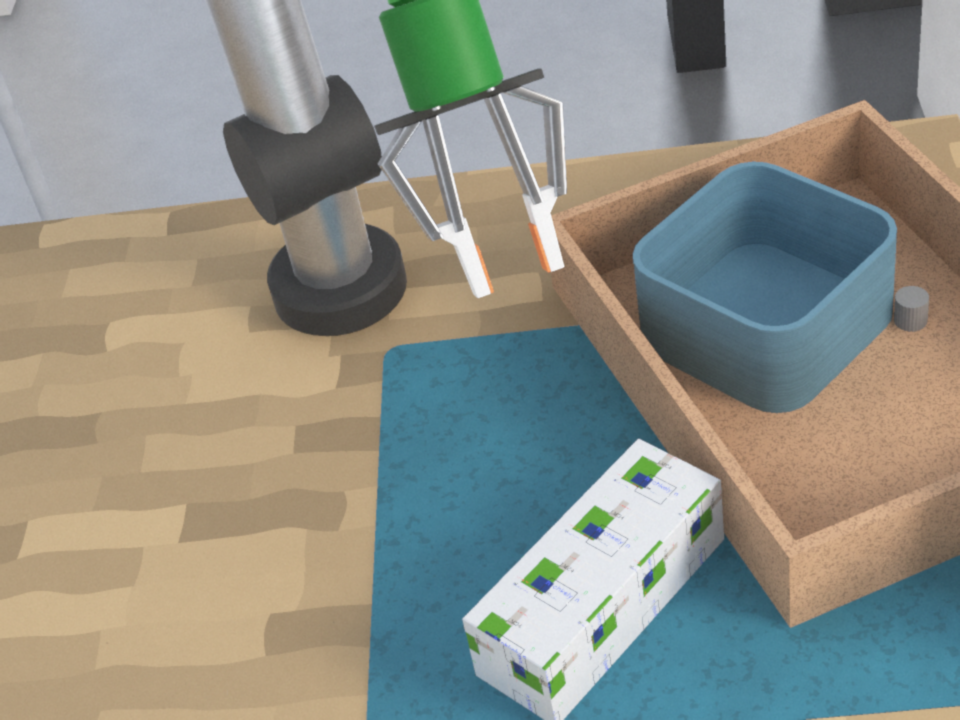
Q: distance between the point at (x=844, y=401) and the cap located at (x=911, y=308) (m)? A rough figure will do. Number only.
0.1
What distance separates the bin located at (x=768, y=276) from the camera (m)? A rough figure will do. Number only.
1.3
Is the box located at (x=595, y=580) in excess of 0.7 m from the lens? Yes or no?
yes
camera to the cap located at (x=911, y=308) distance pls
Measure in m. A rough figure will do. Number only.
1.3
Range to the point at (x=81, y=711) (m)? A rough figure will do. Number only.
1.1
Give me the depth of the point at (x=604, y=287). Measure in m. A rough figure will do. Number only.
1.2
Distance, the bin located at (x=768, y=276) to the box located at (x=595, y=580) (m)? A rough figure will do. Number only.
0.4
